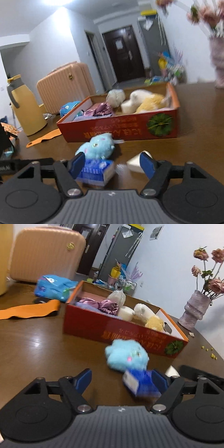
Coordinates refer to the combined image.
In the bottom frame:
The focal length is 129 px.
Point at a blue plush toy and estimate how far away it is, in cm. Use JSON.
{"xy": [127, 356], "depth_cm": 23.4}
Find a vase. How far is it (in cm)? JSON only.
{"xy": [195, 310], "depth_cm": 64.1}
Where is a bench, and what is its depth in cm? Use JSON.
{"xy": [28, 344], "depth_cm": 19.3}
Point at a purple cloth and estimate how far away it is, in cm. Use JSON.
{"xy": [104, 306], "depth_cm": 35.1}
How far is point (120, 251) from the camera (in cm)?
246.0
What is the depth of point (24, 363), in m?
0.162
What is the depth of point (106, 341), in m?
0.288
